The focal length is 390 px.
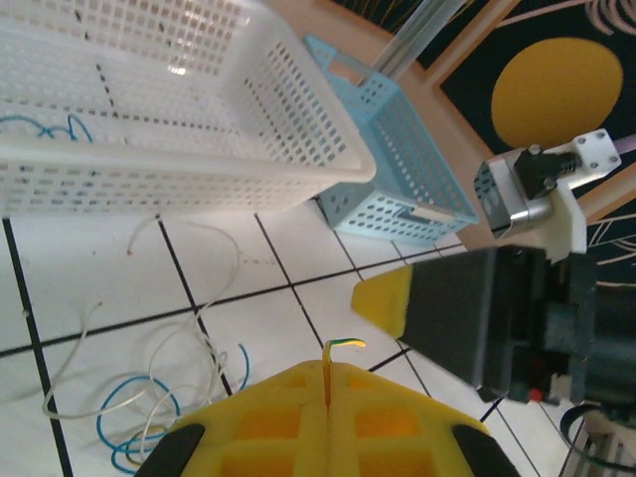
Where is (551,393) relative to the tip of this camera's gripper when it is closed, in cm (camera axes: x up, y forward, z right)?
(-2.7, 6.3, 9.3)

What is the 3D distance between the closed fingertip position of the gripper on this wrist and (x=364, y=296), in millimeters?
106

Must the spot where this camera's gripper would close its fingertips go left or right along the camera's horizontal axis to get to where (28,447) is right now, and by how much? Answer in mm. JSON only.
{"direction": "left", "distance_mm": 145}

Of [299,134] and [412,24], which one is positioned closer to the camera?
[299,134]

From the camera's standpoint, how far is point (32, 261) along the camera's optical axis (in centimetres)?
24.5

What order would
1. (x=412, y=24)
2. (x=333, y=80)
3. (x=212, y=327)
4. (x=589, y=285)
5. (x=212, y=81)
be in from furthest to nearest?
(x=412, y=24)
(x=333, y=80)
(x=212, y=81)
(x=212, y=327)
(x=589, y=285)

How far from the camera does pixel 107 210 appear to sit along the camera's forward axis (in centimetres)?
27.8

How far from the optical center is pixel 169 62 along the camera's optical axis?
426mm

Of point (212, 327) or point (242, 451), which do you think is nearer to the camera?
point (242, 451)

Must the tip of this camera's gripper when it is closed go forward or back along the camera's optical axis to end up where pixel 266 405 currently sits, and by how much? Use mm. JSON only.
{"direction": "back", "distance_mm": 22}

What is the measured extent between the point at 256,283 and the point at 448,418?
0.286m

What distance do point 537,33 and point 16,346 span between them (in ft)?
2.493

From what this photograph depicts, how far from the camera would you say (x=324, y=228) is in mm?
447

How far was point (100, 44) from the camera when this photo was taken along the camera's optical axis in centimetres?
37.9

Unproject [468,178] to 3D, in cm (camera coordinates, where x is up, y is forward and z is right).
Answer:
(11.3, 70.9, 27.6)

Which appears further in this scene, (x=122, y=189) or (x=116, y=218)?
(x=116, y=218)

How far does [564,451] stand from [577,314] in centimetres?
44.4

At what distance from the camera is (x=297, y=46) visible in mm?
431

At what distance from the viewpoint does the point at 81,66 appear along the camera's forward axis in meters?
0.360

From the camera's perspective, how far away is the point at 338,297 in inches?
15.54

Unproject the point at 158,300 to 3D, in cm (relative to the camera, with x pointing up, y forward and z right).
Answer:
(-4.3, 28.0, -11.3)

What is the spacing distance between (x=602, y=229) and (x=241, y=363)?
57.2 cm

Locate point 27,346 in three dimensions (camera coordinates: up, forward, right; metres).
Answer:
(-0.059, 0.218, -0.162)

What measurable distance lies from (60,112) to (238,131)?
178 mm

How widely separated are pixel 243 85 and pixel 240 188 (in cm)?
21.6

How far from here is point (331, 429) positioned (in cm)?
6.3

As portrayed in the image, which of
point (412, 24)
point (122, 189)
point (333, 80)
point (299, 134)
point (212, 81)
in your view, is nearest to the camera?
point (122, 189)
